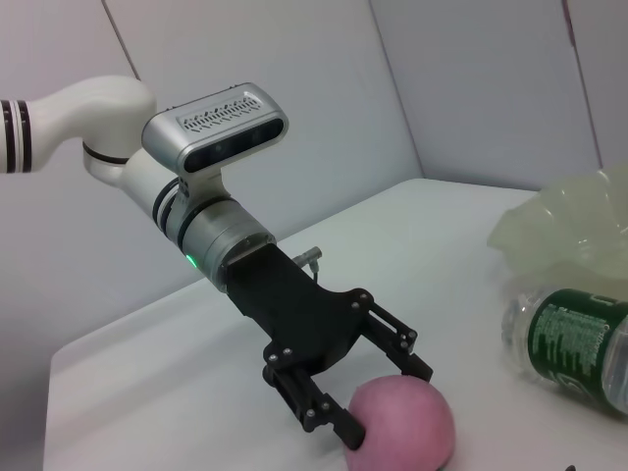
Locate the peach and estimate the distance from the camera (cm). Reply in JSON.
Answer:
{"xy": [407, 422], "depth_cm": 33.9}

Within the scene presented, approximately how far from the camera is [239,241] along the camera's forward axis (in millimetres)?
406

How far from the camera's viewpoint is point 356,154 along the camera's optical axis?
3.132 feet

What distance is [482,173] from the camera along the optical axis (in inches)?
32.59

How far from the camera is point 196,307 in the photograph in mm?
757

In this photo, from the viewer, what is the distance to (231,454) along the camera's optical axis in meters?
0.437

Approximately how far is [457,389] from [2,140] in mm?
363

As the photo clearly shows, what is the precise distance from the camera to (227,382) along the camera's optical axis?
0.544 metres

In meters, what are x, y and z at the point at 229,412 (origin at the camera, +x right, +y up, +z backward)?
(-0.075, -0.145, -0.493)

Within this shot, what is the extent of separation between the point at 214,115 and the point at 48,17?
0.494 metres

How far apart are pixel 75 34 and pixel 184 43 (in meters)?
0.138

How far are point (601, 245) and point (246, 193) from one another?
545 mm

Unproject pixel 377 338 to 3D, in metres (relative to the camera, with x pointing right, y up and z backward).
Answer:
(0.039, -0.069, -0.404)

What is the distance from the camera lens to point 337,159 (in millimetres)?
941

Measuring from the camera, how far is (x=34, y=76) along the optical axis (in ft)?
2.455

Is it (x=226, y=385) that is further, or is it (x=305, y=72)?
(x=305, y=72)

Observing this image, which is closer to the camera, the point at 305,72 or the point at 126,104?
the point at 126,104

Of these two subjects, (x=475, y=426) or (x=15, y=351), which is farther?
(x=15, y=351)
